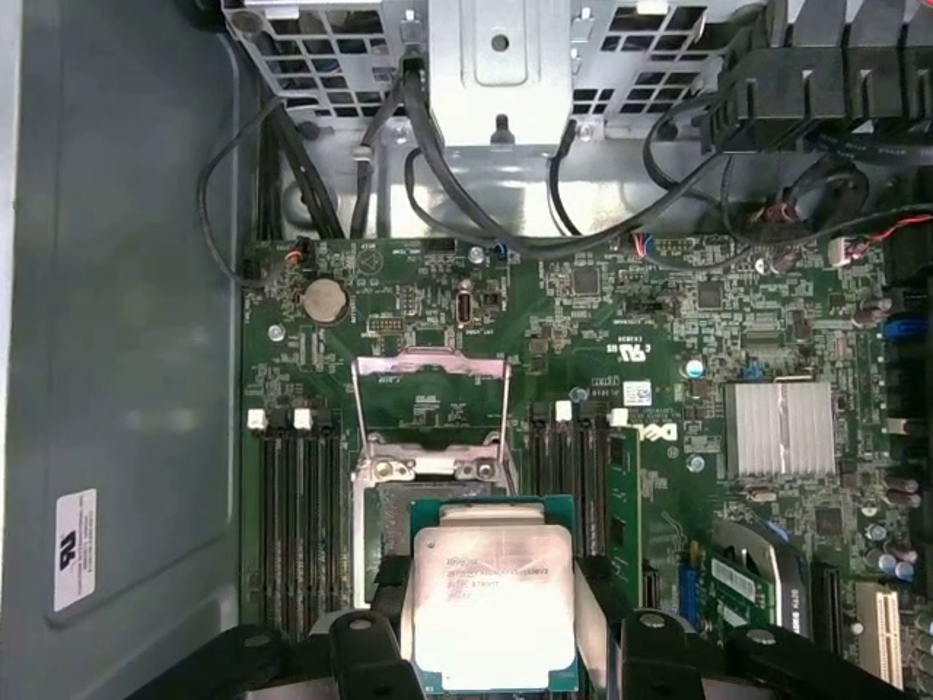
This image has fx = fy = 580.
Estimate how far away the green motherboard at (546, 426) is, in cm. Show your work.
Real span ≈ 29.8 cm
Edge pixels: (243, 442), (884, 410)
Span in pixels = √((884 - 243)² + (442 - 410)²) = 642 px
Depth = focal length × real span / span in pixels = 580 × 29.8 / 642 = 26.9 cm
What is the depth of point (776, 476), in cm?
26.5
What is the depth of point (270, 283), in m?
0.273
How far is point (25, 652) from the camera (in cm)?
14.0
